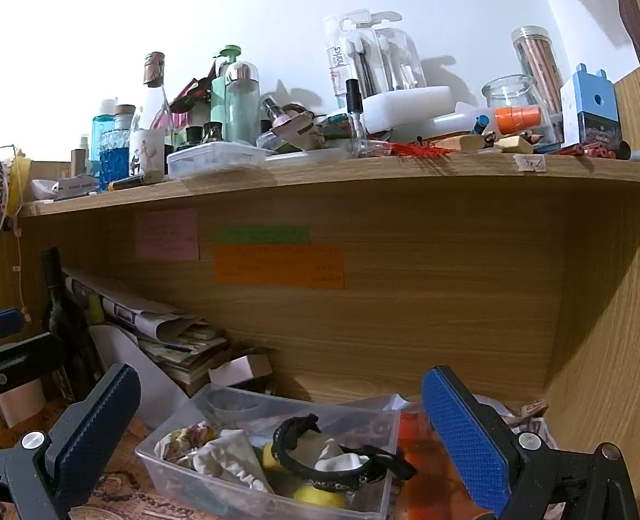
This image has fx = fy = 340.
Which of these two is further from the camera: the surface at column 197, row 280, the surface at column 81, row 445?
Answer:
surface at column 197, row 280
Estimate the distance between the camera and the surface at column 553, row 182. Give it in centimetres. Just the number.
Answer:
21.7
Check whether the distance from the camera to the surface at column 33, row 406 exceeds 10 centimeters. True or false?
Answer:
True
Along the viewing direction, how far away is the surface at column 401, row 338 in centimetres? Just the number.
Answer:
45.3
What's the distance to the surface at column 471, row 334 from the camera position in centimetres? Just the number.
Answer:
42.3
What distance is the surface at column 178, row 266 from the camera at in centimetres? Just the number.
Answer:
54.2
